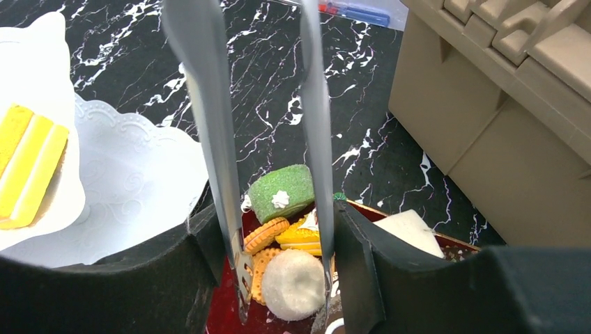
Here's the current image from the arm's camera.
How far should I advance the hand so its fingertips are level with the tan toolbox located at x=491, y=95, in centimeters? 8.5 cm along the approach axis.
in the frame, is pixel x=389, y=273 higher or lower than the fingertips Pixel x=389, y=273 is lower in the frame.
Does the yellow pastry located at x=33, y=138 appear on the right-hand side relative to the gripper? no
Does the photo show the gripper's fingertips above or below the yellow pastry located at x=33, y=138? In the photo, the gripper's fingertips are below the yellow pastry located at x=33, y=138.
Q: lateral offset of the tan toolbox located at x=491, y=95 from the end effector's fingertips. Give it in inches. 5.6 in right to line up with the tan toolbox located at x=491, y=95.
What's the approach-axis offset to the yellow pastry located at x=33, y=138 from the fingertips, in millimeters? 46 mm in the pointing direction.
